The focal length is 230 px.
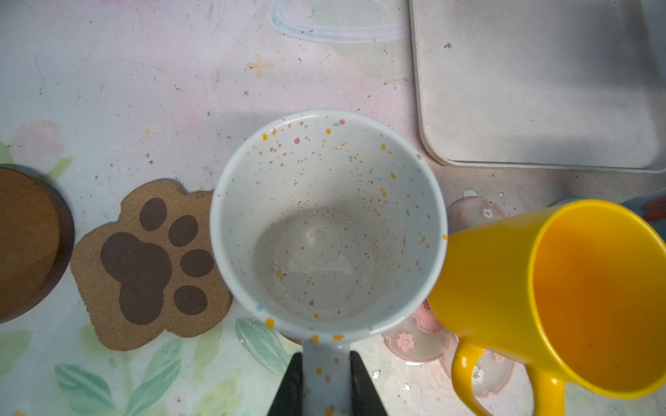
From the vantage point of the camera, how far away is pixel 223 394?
6.92 inches

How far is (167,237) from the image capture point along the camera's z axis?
7.23 inches

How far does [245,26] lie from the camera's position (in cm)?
22.7

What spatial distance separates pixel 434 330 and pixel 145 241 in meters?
0.242

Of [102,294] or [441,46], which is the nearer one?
[102,294]

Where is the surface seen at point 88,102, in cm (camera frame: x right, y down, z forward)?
(-20.3, -10.1, 20.2)

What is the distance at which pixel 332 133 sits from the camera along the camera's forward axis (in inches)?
3.86

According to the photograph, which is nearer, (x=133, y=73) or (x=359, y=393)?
(x=359, y=393)

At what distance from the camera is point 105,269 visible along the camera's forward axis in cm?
17.7

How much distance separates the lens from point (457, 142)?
0.225m

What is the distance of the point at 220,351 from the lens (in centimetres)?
18.0

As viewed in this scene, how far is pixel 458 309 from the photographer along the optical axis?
14.8 cm

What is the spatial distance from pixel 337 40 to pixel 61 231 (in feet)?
0.919

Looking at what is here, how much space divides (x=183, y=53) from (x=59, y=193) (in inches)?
5.98

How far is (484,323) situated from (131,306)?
9.29 inches

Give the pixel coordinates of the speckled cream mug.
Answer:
(324, 223)

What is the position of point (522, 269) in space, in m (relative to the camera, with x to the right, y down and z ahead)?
(0.089, 0.018, 0.104)
